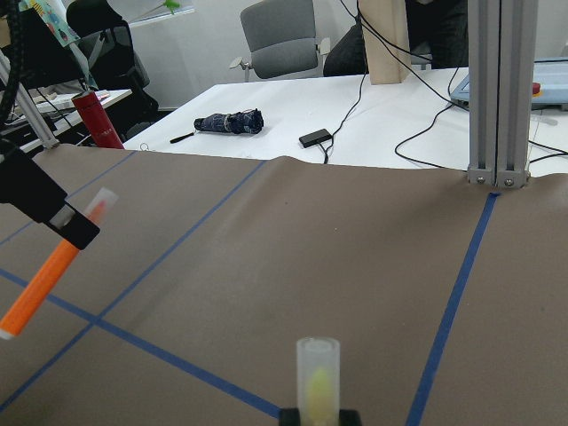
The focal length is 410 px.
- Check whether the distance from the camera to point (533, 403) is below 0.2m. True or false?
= false
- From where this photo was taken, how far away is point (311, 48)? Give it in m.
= 2.392
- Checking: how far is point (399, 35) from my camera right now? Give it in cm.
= 112.7
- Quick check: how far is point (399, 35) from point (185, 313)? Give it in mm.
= 980
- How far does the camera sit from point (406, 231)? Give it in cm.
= 51.0
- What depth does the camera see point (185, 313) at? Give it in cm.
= 49.8
